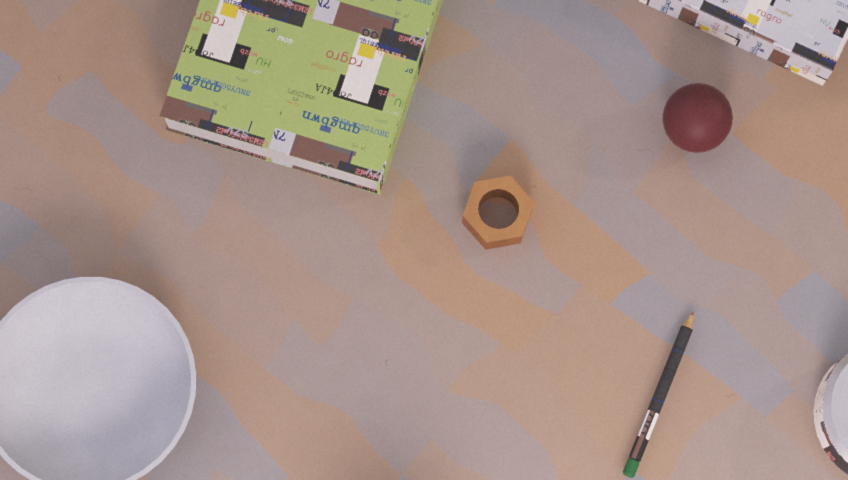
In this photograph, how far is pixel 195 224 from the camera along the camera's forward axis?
118.3 cm

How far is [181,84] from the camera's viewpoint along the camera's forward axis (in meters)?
1.170

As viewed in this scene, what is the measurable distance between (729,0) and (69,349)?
457mm

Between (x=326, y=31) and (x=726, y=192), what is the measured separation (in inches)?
10.49

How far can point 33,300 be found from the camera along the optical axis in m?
1.140

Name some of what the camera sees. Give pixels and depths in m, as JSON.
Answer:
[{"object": "ball", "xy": [697, 117], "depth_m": 1.157}, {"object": "bowl", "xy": [92, 382], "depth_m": 1.157}]

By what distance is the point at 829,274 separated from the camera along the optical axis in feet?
3.871

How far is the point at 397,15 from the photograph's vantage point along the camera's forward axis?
1.181 meters

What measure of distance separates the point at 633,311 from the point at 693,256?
51 mm

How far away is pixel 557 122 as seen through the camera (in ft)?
3.936

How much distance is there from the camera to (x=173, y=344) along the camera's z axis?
3.763 ft

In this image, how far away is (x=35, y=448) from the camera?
3.738 ft

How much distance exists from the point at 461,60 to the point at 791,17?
206mm

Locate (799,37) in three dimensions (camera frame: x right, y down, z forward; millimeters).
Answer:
(231, -124, 1181)

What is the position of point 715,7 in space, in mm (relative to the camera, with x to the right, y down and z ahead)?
(180, -143, 1185)
